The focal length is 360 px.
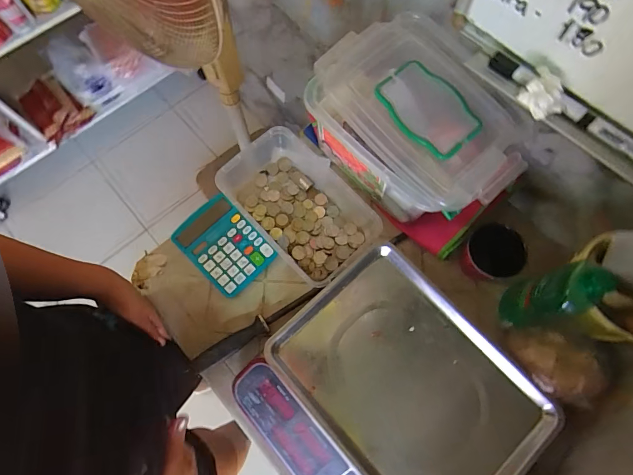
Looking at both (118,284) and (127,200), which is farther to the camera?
(127,200)

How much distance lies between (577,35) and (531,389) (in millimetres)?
418

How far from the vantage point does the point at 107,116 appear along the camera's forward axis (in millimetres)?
1397

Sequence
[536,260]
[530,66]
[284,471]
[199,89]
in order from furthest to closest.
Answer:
[199,89] > [536,260] > [284,471] > [530,66]

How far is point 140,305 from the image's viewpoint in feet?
1.734

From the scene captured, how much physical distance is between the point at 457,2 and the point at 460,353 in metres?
0.809

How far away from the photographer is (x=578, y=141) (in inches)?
17.23

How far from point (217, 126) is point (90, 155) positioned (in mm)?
512

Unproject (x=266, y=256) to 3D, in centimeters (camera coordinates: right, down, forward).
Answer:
(-8.6, 3.3, 61.0)

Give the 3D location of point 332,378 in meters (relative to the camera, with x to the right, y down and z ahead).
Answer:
(0.049, 0.428, 1.085)

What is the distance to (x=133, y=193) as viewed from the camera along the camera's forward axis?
153.2 cm

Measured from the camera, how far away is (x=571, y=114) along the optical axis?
436 mm

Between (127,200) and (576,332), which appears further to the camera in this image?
(127,200)

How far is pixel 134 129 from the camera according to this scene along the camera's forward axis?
144.0 centimetres

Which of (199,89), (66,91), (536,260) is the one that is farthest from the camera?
(199,89)

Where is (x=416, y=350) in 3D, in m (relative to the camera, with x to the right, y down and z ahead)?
(0.287, 0.324, 1.023)

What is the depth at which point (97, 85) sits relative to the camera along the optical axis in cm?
126.1

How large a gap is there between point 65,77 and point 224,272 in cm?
115.5

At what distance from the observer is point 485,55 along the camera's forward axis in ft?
1.563

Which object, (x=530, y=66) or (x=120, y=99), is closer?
(x=530, y=66)

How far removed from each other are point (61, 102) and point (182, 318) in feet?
3.698

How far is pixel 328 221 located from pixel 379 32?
11.88 inches

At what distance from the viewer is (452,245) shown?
1.920ft
